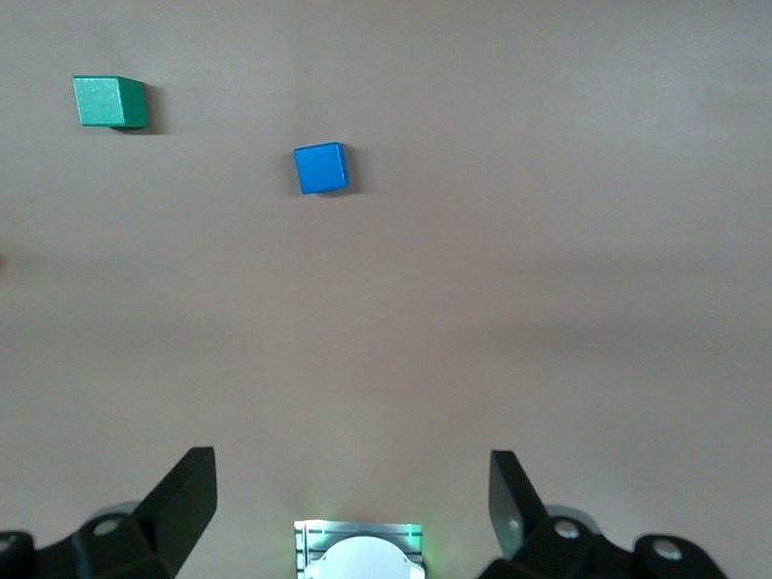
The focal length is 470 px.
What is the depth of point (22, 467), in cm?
68.4
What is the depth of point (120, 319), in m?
0.615
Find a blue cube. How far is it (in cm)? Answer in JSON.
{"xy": [320, 168], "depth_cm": 51.5}
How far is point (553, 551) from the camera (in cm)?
9.8
